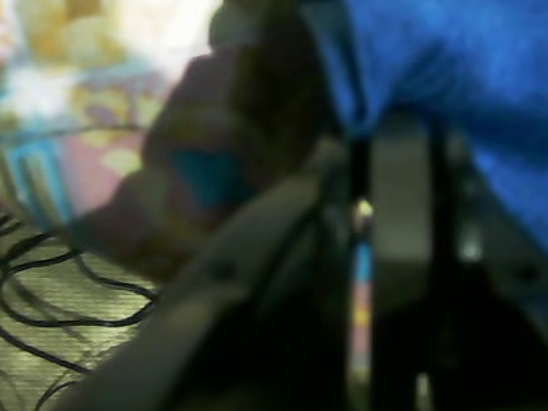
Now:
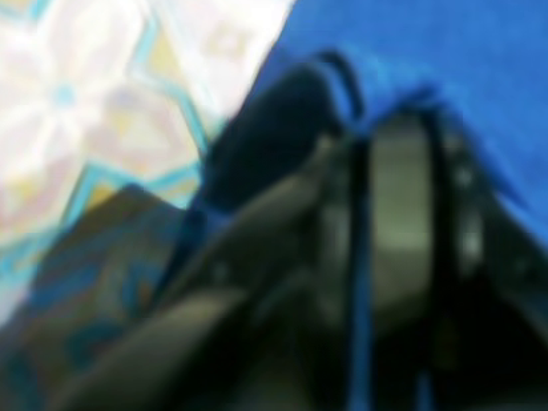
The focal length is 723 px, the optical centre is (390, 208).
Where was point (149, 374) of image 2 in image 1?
on the gripper
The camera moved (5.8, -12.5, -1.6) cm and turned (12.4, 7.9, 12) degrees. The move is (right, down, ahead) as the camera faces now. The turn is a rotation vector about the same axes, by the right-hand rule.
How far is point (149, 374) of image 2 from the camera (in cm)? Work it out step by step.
Same point in image 1: it moves with the camera, so can't triangulate
Depth ≈ 7.0 cm
